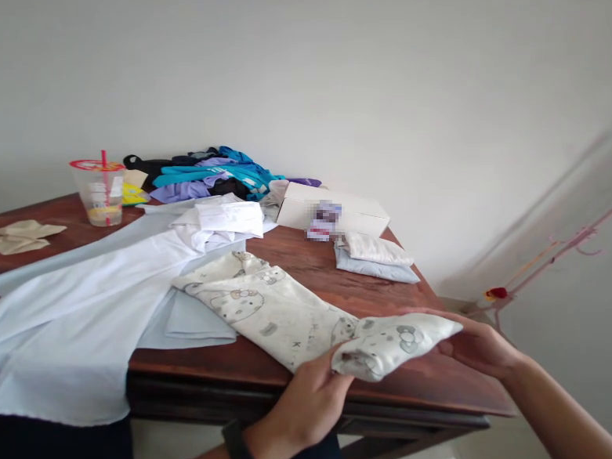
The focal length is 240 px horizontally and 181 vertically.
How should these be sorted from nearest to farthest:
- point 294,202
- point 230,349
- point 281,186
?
point 230,349 → point 294,202 → point 281,186

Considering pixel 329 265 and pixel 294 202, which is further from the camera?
pixel 294 202

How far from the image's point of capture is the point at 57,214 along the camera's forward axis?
59.4 centimetres

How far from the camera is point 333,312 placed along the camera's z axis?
16.47 inches

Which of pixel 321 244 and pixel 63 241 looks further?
pixel 321 244

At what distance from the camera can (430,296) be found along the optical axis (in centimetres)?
59.7

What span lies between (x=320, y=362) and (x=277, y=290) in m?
0.174

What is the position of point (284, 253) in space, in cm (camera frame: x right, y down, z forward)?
(-5.3, 7.9, 62.3)

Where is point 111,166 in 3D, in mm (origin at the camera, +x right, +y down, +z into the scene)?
(-408, -175, 511)

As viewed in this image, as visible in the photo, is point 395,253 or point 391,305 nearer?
point 391,305

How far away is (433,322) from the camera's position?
0.978 feet

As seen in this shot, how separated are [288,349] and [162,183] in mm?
711

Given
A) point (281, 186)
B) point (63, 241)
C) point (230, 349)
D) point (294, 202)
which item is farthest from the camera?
point (281, 186)

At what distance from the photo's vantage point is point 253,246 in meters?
0.623

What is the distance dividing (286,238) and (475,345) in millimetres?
496

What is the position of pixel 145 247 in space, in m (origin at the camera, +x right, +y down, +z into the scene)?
(-0.310, 0.046, 0.481)

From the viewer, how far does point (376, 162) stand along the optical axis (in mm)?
1117

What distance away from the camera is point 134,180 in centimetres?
69.7

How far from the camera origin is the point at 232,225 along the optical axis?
618 millimetres

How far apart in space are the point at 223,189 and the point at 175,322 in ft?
1.777

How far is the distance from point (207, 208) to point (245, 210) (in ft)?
0.318

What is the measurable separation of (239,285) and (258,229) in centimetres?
26.6

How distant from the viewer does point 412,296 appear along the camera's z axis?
57.7 cm
